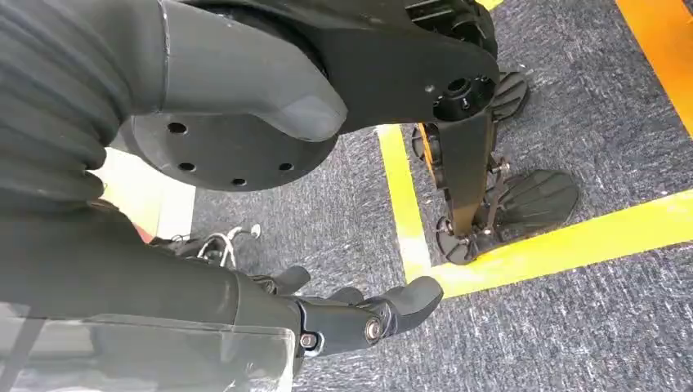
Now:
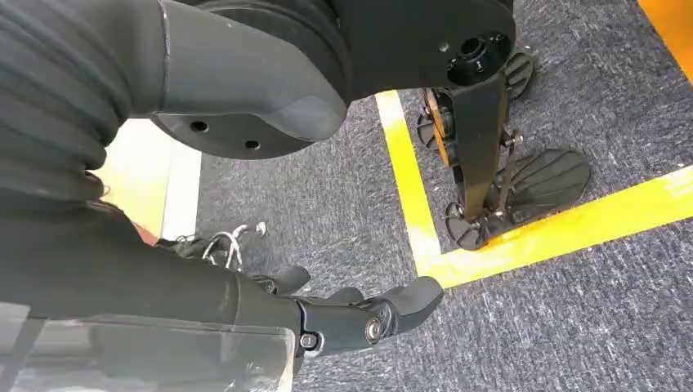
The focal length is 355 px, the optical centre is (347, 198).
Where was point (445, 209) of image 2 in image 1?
[436, 222]
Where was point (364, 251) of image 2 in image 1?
[356, 259]
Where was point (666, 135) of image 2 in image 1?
[651, 162]
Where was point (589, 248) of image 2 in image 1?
[574, 270]
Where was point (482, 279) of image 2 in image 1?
[469, 294]
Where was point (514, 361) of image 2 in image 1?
[497, 376]
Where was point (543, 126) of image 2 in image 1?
[534, 145]
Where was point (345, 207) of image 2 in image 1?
[339, 215]
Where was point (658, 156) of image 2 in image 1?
[643, 183]
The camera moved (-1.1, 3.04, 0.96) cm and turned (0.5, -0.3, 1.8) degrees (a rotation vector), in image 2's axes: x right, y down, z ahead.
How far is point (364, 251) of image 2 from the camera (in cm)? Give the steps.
In image 1: (356, 259)
Lens distortion: small
Corrected for the turn = (356, 259) rotated by (-0.5, 0.3, -1.8) degrees = (360, 262)
Parallax in y = 262 - 251 = 11 px
Pixels from centre = 262 - 198 = 64 px
Depth = (focal length · move down - pixels from centre · move ahead) / parallax = (355 · 3.04 - 64 · 0.96) / 11 = (1079.2 - 61.44) / 11 = 1017.76 / 11 = 92.5 cm
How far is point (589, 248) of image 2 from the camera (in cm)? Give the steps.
In image 1: (574, 270)
Lens distortion: small
Corrected for the turn = (574, 270) rotated by (-0.5, 0.3, -1.8) degrees = (579, 266)
Parallax in y = 266 - 248 = 18 px
Pixels from centre = 266 - 198 = 68 px
Depth = (focal length · move down - pixels from centre · move ahead) / parallax = (355 · 3.04 - 68 · 0.96) / 18 = (1079.2 - 65.28) / 18 = 1013.92 / 18 = 56.3 cm
